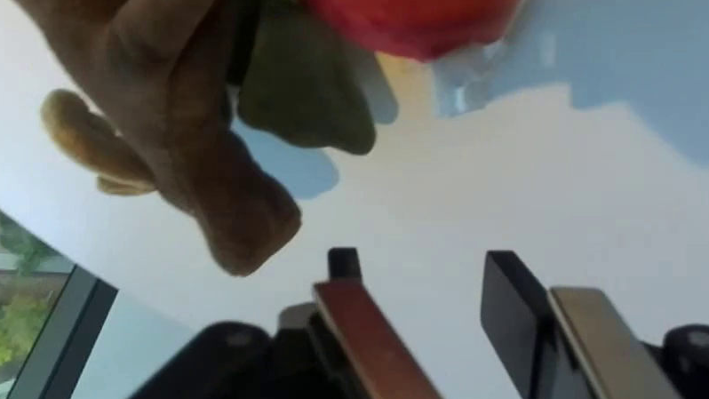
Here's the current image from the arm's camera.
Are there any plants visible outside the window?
Yes, some greenery can be seen through the window.
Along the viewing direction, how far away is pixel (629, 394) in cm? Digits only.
10.0
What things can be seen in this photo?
Brown plush item, green object, red object, white surface, gripper, window
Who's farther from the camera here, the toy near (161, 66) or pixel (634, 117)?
pixel (634, 117)
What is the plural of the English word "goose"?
Geese
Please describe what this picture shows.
A gripper is held over a white surface where a soft brown item lies near a green object and a shiny red one, with part of a window in the corner.
